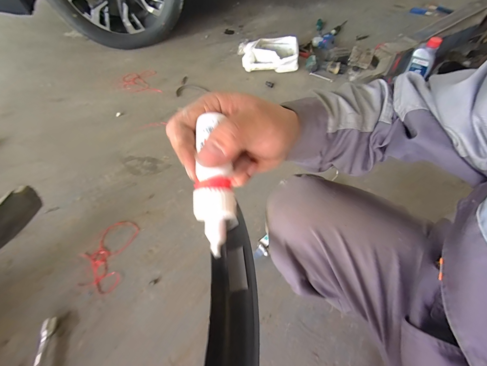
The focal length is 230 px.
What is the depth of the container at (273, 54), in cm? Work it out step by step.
Edges: (243, 54), (298, 54)
True size ≈ 29.5 cm
Size in pixels = 298 − 243 = 55 px
Distance from the camera = focal length × true size ÷ size in pixels = 230 × 29.5 ÷ 55 = 123.4 cm
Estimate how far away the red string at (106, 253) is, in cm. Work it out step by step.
Edges: (129, 220), (100, 294)
True size ≈ 24.1 cm
Size in pixels = √((129 − 100)² + (294 − 220)²) = 79 px
Distance from the camera = focal length × true size ÷ size in pixels = 230 × 24.1 ÷ 79 = 70.2 cm
